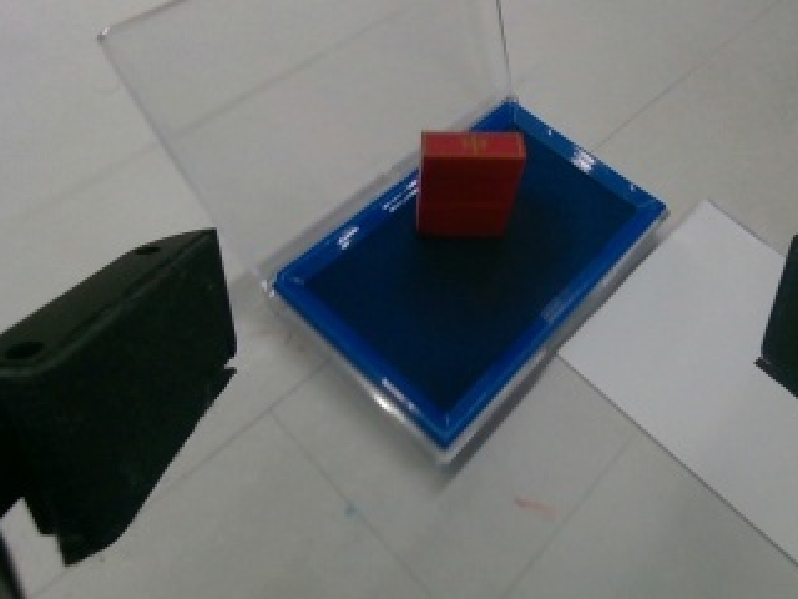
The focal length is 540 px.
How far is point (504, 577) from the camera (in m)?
0.160
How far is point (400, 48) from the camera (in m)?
0.199
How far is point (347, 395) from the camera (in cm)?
18.3
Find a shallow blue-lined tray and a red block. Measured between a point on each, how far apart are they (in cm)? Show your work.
Shallow blue-lined tray: pixel (437, 310), depth ≈ 18.5 cm
Red block: pixel (470, 160), depth ≈ 16.8 cm
Difference across the image ≈ 4.8 cm
Depth difference = 18.5 − 16.8 = 1.7 cm
Total distance = √(difference across the image² + depth difference²) = √(4.8² + 1.7²) = 5.1 cm
